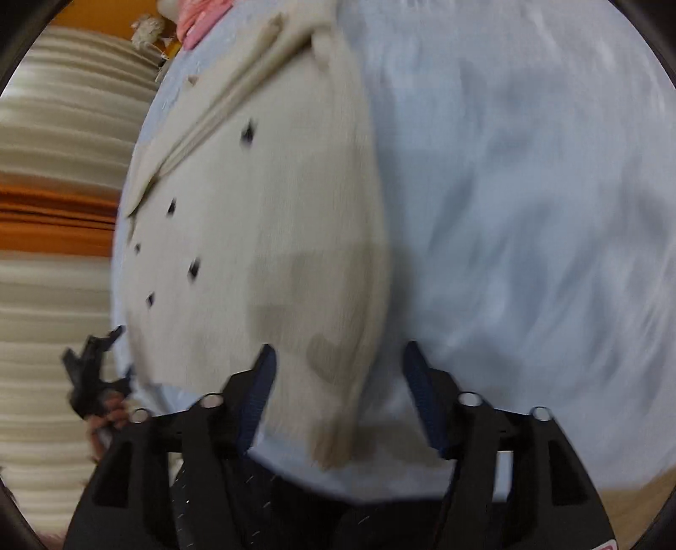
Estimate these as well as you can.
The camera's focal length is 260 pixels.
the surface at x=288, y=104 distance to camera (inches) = 6
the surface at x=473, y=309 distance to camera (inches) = 4
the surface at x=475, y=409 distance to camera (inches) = 3
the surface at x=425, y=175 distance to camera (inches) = 5
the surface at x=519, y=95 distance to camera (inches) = 3
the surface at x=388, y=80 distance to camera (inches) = 5
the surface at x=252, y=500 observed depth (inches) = 6
